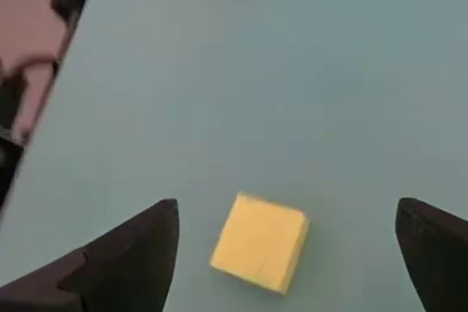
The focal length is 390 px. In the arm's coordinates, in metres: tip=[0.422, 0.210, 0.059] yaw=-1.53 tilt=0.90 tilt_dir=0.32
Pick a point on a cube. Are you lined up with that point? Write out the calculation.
Cube: pixel (255, 254)
Where the gripper would land, going straight down: (321, 258)
Gap right in the picture ≈ -0.023 m
Gap up in the picture ≈ 0.000 m
Picture right, in the arm's axes = (cos(yaw), sin(yaw)) = (cos(-1.53), sin(-1.53)) = (0.041, -0.999)
Picture up, in the arm's axes = (-sin(yaw), cos(yaw)) = (0.999, 0.041)
Move = gap right × picture right + gap up × picture up = -0.023 × (0.041, -0.999) + 0.000 × (0.999, 0.041) = (-0.001, 0.023) m
Target = tip + move = (0.422, 0.210) + (-0.001, 0.023) = (0.421, 0.233) m
Length of the move = √((-0.001)² + 0.023²) = 0.023 m
Lined up (within 0.02 m)? 0.023 ≥ 0.02, so no
